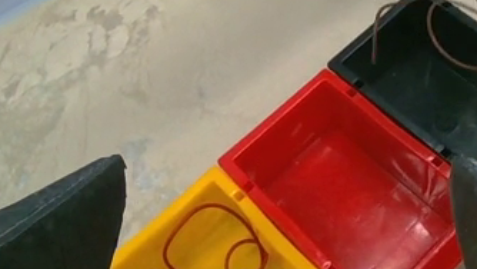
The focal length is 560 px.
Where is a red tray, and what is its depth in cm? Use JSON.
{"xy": [346, 183], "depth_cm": 49.3}
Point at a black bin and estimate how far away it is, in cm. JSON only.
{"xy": [467, 113], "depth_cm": 51.7}
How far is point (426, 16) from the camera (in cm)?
50.6
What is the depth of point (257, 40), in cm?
59.0
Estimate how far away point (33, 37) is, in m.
0.624
